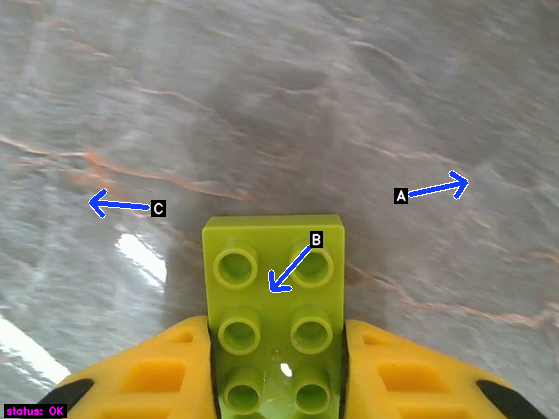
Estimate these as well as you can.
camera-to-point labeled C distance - 3 inches.
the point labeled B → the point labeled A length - 2 inches.
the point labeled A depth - 3 inches.
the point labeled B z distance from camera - 3 inches.
